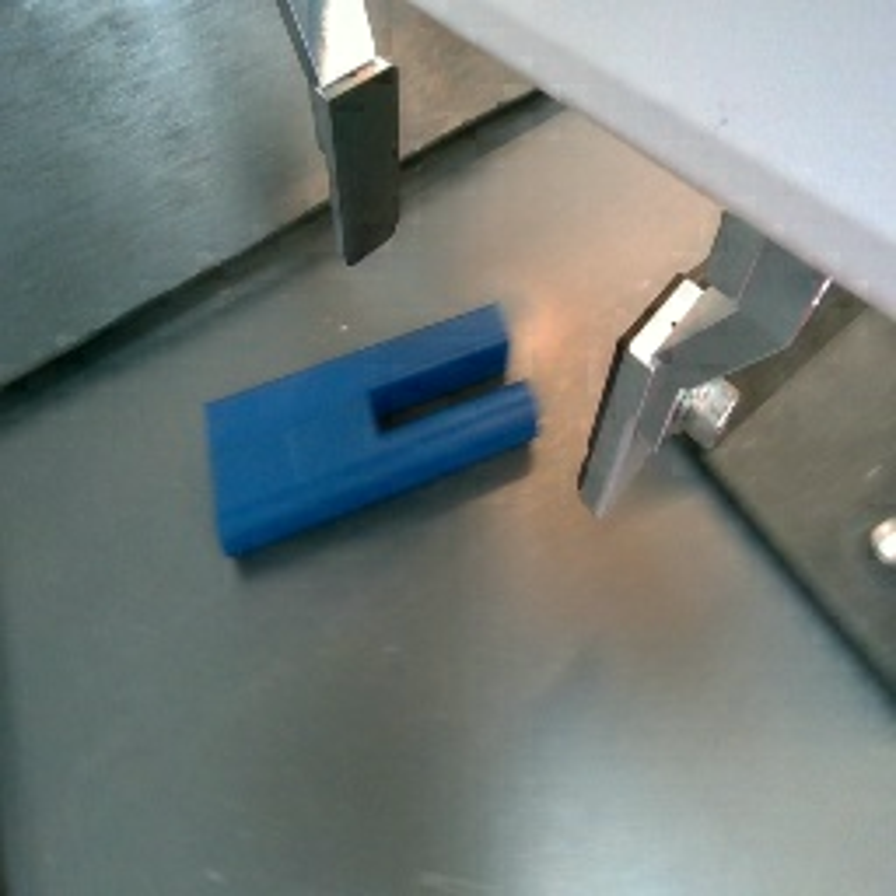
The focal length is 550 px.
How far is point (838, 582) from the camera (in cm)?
15.1
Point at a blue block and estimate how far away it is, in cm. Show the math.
Pixel: (295, 453)
Edges: (213, 484), (503, 370)
Size in the image = √((503 - 213)² + (484 - 370)²) = 312 px
Physical size ≈ 9.8 cm
Distance from the camera = focal length × physical size / size in the image = 550 × 9.8 / 312 = 17.3 cm
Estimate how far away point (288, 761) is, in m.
0.142
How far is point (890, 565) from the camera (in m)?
0.152
